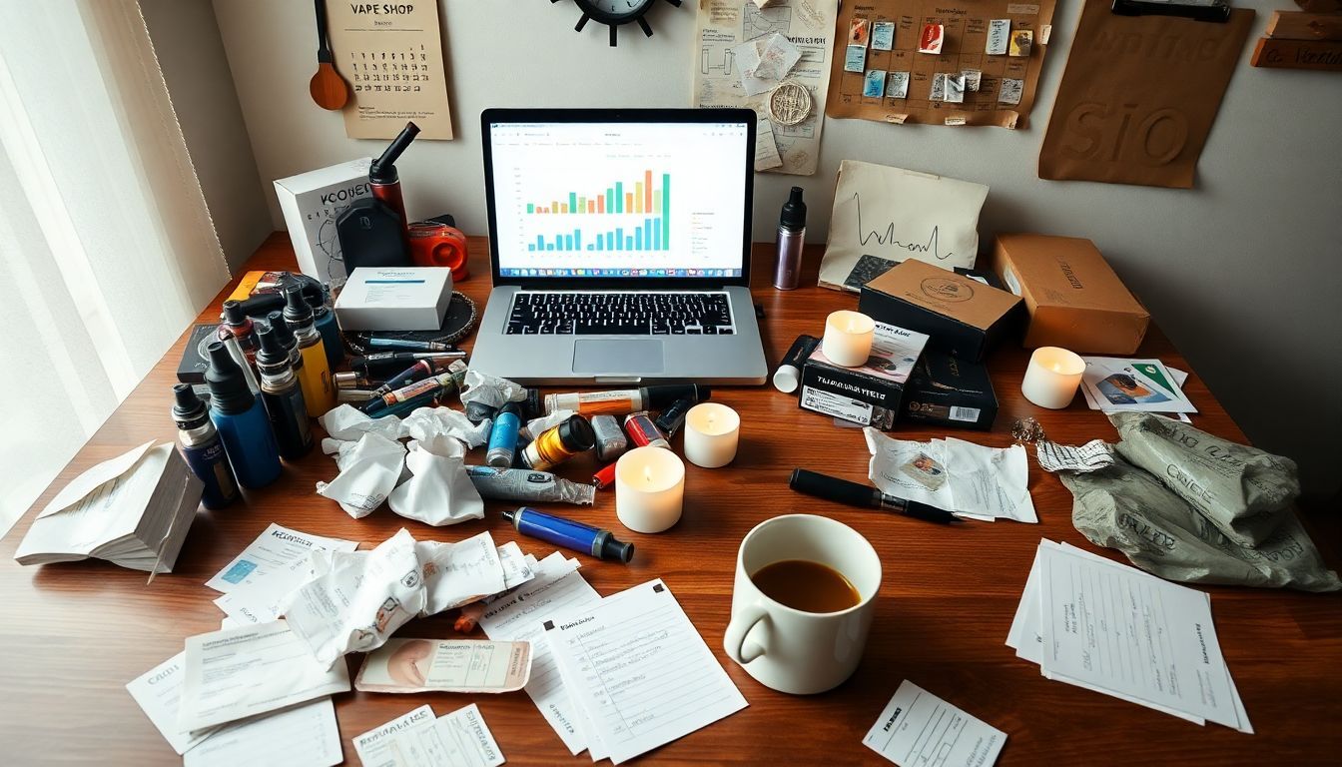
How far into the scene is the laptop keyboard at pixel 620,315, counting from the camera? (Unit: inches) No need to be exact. Approximately 39 inches
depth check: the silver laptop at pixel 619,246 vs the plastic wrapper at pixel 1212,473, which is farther The silver laptop
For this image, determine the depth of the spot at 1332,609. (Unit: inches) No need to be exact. Approximately 28 inches
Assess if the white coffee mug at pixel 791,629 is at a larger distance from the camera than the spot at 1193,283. No
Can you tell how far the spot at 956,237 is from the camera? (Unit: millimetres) Approximately 1106 millimetres
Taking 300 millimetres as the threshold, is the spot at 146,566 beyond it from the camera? Yes
